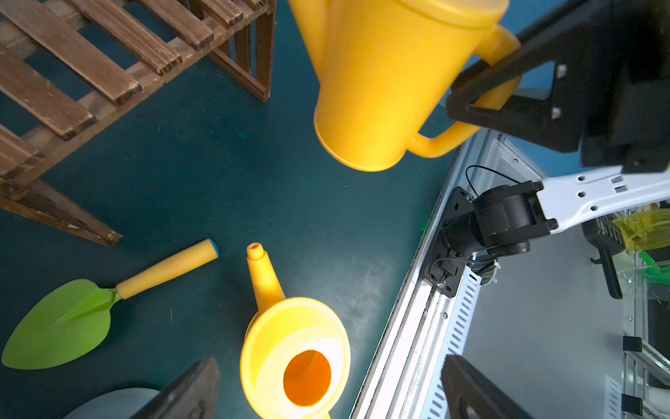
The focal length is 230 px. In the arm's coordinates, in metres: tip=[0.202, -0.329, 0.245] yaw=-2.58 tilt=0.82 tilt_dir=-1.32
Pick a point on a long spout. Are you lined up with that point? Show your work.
Long spout: pixel (268, 291)
Going straight down, the gripper lands at: (291, 326)
Offset right in the image ≈ -0.018 m
Offset up in the image ≈ 0.026 m
Image right, in the arm's axes = (cos(yaw), sin(yaw)) = (cos(-2.58), sin(-2.58)) = (-0.846, -0.533)
Image up, in the arm's axes = (-sin(yaw), cos(yaw)) = (0.533, -0.846)
Move = offset right × image right + offset up × image up = -0.018 × (-0.846, -0.533) + 0.026 × (0.533, -0.846) = (0.029, -0.012) m
New position = tip + move = (0.202, -0.329) + (0.029, -0.012) = (0.231, -0.341) m
Length of the move = √(0.029² + (-0.012)²) = 0.031 m
Lined up (within 0.02 m)? 0.031 ≥ 0.02, so no
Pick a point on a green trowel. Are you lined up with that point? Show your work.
Green trowel: pixel (64, 326)
Going straight down, the gripper lands at: (291, 326)
Offset right in the image ≈ -0.202 m
Offset up in the image ≈ -0.002 m
Image right, in the arm's axes = (cos(yaw), sin(yaw)) = (cos(-2.58), sin(-2.58)) = (-0.846, -0.533)
Image up, in the arm's axes = (-sin(yaw), cos(yaw)) = (0.533, -0.846)
Move = offset right × image right + offset up × image up = -0.202 × (-0.846, -0.533) + (-0.002) × (0.533, -0.846) = (0.170, 0.109) m
New position = tip + move = (0.202, -0.329) + (0.170, 0.109) = (0.372, -0.220) m
Length of the move = √(0.170² + 0.109²) = 0.202 m
Lined up (within 0.02 m)? 0.202 ≥ 0.02, so no
